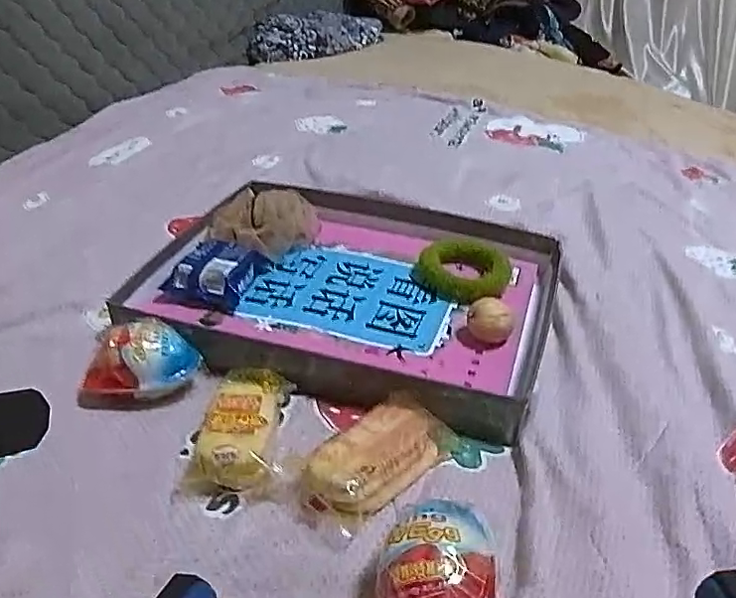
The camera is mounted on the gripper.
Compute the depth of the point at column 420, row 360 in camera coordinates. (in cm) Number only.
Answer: 42.0
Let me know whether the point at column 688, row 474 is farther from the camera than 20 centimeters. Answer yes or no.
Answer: Yes
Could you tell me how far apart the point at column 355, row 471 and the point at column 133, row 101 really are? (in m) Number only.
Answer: 0.830
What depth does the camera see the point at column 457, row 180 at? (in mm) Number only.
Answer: 674
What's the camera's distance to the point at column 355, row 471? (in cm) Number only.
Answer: 29.5
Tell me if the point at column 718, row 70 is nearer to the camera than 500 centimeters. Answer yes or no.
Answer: Yes
